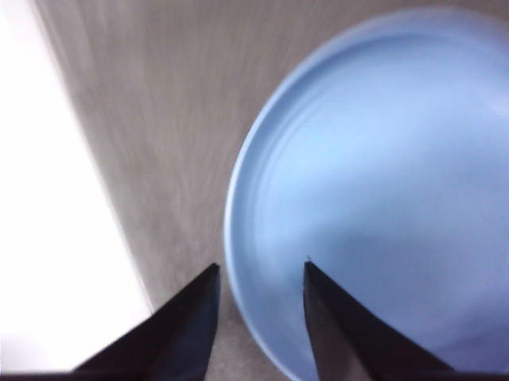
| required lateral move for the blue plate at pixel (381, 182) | right |
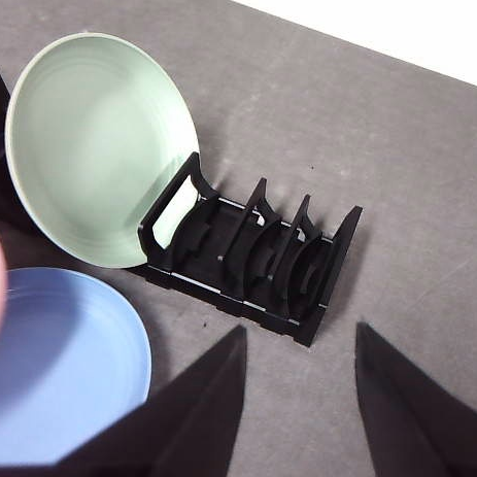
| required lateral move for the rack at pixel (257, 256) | left |
